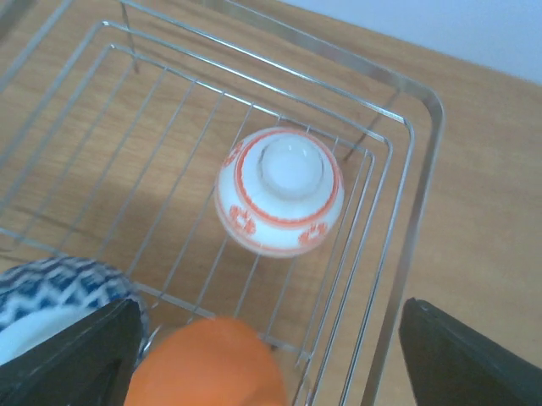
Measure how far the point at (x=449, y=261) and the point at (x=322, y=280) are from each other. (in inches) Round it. 5 in.
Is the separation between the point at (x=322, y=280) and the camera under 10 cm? No.
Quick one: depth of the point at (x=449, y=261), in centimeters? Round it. 33 cm.
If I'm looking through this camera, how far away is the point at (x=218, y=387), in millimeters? 185 mm.
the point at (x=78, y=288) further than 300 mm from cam No.
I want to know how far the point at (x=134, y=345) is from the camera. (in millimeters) 93 mm.
